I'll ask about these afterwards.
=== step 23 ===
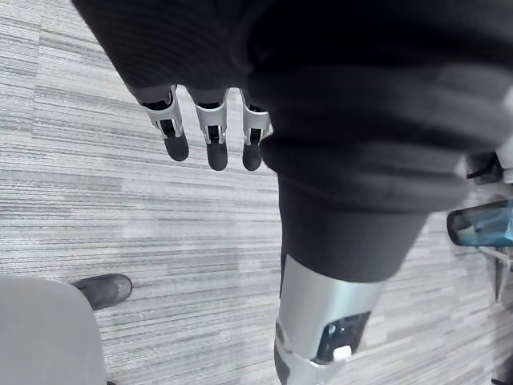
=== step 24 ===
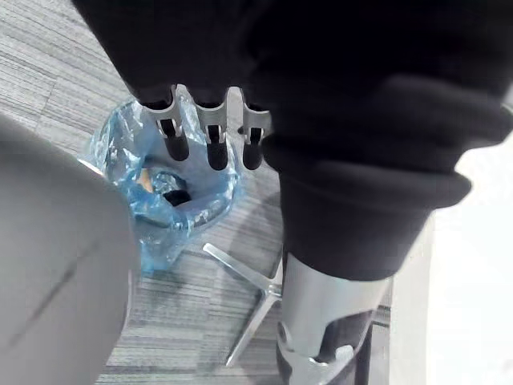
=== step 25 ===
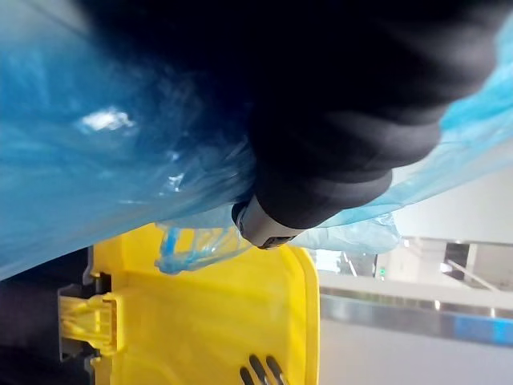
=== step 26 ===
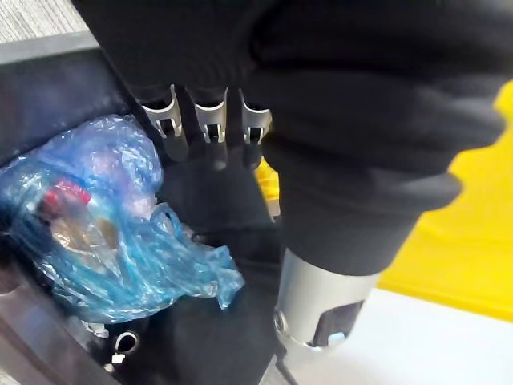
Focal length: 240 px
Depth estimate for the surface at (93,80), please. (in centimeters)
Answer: I'd estimate 21.9 cm.
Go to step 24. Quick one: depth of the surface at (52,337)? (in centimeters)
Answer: Roughly 11.2 cm from the viewpoint.
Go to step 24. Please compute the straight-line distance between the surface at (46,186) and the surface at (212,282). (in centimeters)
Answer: It comes to 57.8 cm.
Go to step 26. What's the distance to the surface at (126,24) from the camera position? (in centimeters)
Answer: Around 6.2 cm.
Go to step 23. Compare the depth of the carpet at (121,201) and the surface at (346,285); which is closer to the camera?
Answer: The closer one is the surface at (346,285).
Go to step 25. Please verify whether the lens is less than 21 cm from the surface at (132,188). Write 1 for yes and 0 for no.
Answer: 1
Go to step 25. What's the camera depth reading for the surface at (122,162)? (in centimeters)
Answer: Roughly 8.5 cm.
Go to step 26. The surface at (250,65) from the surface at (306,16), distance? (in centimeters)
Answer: I'd say 1.9 cm.
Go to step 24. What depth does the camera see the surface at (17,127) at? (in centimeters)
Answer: It's 12.0 cm away.
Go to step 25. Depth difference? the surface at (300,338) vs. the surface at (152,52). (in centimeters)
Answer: Looks like 20.6 cm.
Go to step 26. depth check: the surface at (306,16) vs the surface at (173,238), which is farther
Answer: Probably the surface at (173,238).
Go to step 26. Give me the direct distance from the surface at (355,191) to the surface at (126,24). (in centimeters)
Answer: The distance is about 7.4 cm.
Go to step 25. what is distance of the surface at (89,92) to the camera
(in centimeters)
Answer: Somewhere near 6.6 cm.
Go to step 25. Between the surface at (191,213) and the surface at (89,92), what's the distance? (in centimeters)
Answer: Roughly 6.5 cm.
